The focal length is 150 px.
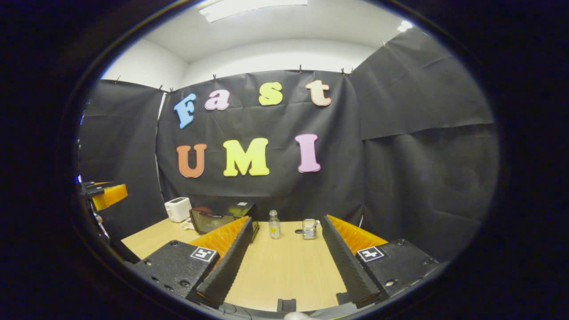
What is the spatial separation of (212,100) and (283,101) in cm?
65.9

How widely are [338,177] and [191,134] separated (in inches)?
48.97

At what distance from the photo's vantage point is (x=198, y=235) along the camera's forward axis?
26.04 inches

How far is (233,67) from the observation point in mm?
1201

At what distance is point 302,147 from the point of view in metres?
1.038

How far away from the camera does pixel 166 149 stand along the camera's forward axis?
0.866 metres

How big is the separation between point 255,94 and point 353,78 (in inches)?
37.61

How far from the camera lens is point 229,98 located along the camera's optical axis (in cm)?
111.2

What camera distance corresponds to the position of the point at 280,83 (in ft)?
3.708

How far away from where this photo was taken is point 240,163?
106.4cm

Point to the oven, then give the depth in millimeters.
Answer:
[221, 218], 636 millimeters

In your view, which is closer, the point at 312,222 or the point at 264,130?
the point at 312,222

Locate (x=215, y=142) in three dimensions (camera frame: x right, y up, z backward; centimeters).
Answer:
(-56.3, 19.9, -104.9)

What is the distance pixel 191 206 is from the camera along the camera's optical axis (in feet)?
2.923

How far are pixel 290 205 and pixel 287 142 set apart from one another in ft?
1.777

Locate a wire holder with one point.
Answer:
(308, 228)

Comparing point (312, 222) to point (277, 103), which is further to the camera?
point (277, 103)

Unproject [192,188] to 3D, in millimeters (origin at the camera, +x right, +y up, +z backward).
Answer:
(-723, -218, -930)

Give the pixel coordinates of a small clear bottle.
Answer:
(274, 225)

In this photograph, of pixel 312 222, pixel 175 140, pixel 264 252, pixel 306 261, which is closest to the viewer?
pixel 306 261
